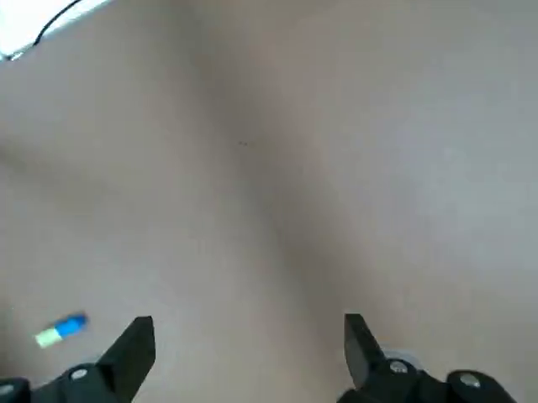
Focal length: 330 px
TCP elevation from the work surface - 41.0 cm
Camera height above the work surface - 55.6 cm
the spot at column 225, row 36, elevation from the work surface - 0.0 cm
